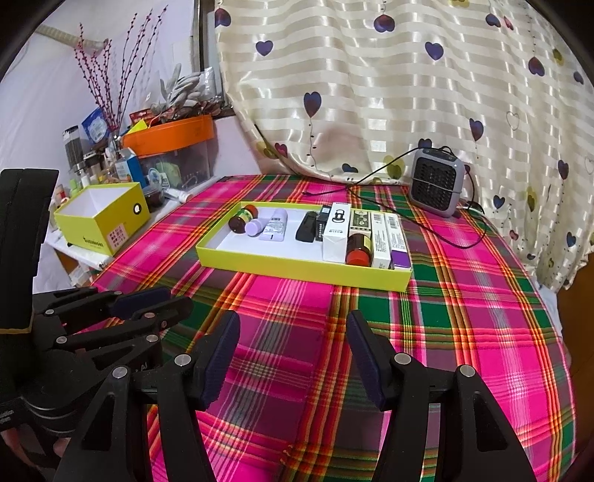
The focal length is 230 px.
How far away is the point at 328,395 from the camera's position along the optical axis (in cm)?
16.4

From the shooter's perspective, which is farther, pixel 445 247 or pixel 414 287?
pixel 445 247

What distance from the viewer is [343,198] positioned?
48.0 cm

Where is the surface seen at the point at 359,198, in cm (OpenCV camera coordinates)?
(14.2, -12.5, 48.2)

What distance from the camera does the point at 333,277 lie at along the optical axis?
0.864 ft

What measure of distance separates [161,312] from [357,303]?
7.75 inches

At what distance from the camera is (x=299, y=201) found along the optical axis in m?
0.472

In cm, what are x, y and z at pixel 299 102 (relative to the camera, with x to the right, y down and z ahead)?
(0.9, -36.8, 46.0)

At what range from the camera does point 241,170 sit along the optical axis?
2.235 feet

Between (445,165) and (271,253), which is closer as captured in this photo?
(271,253)

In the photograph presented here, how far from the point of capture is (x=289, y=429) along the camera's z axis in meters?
0.141

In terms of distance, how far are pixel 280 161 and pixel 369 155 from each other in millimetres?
243

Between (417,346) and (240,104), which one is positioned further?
(240,104)

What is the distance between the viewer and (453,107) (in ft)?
1.209

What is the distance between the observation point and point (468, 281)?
0.255 m

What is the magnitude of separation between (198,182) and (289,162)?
0.296 meters

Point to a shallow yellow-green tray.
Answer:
(297, 268)

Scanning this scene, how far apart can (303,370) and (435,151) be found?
0.463 meters
